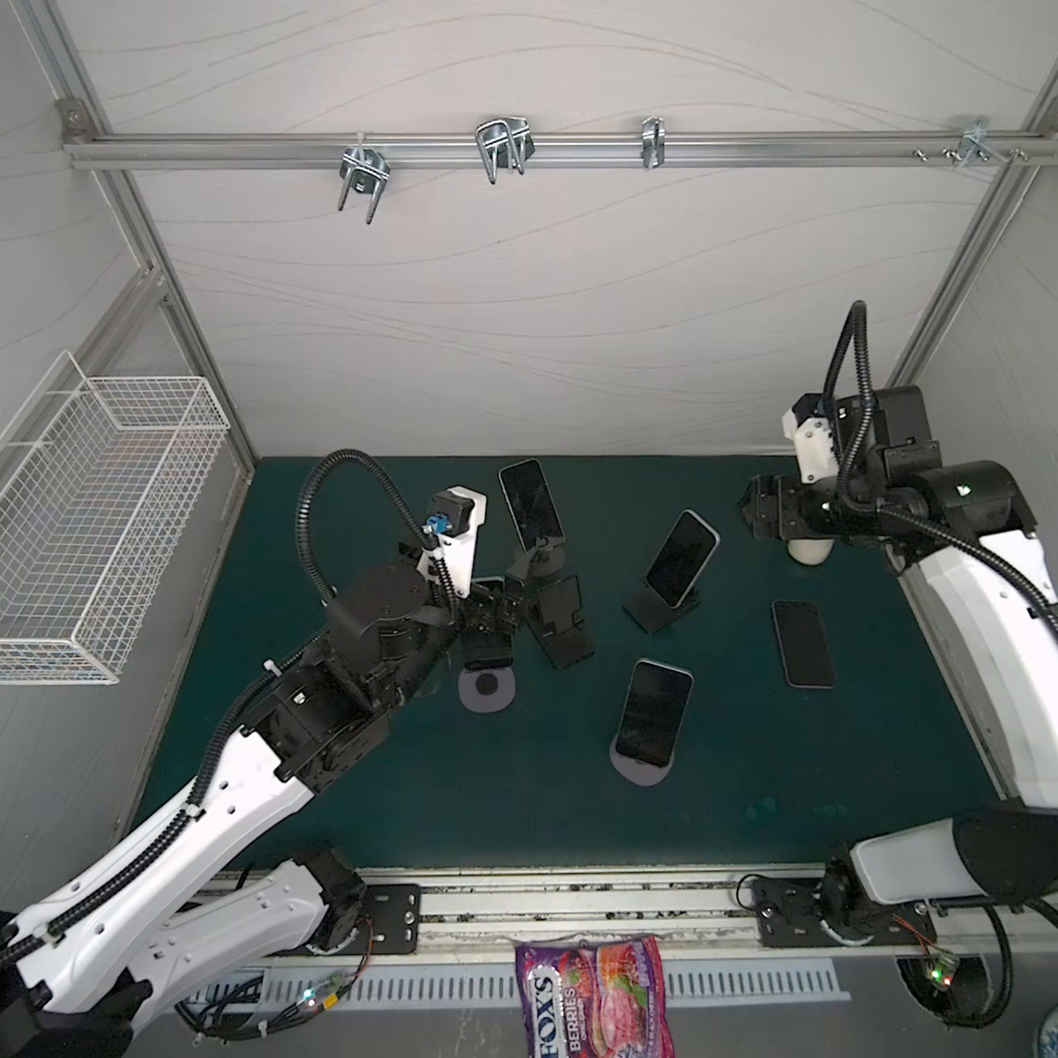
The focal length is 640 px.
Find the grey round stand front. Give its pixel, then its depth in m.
(647, 774), 0.854 m
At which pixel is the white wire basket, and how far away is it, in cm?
(47, 558), 69.6 cm
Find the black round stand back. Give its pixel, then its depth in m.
(543, 565), 1.092 m
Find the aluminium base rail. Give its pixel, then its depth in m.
(690, 919), 0.769 m
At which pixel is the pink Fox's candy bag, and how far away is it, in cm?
(612, 1000), 67.8 cm
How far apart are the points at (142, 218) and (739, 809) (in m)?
1.131
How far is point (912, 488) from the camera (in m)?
0.485
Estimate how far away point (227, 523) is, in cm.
119.3
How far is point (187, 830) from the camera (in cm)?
42.9
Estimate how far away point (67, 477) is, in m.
0.743
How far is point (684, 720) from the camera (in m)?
0.784
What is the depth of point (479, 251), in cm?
94.4
